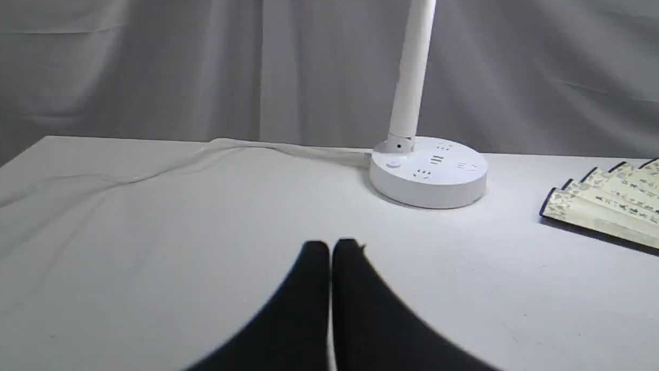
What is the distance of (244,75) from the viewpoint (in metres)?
1.402

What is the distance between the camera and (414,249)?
48.9cm

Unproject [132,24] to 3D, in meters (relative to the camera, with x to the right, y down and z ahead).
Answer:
(-0.567, -0.463, 1.368)

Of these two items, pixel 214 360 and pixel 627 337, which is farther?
pixel 627 337

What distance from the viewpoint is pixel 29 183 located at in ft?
1.915

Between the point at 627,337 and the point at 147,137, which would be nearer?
the point at 627,337

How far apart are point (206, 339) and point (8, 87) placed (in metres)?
1.495

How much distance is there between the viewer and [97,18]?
137.3cm

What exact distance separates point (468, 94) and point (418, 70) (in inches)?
37.20

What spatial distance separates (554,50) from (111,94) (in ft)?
4.318

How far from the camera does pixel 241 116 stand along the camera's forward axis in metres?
1.454

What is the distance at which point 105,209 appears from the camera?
0.539 meters

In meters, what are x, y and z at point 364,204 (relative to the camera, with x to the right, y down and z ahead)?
(0.040, 0.022, 0.563)

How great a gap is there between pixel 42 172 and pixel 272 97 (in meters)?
0.872

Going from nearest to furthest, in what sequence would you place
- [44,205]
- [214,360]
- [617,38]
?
1. [214,360]
2. [44,205]
3. [617,38]

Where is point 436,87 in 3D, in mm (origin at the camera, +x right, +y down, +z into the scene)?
(319, -292, 1438)

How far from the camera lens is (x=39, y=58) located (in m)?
1.439

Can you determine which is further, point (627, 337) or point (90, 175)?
point (90, 175)

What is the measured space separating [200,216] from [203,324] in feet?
0.535

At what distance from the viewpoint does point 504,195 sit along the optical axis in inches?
23.26

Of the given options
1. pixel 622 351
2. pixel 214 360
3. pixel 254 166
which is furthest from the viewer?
pixel 254 166

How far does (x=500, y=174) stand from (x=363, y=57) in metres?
0.807

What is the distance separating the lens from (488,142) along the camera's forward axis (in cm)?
149.4
